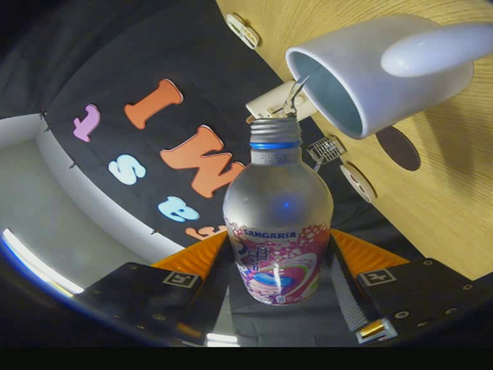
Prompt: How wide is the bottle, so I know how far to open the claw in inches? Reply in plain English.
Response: The real width of the bottle is roughly 2.3 inches.

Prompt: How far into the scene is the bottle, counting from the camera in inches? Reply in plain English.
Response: From the look of it, the bottle is 3.7 inches from the camera.

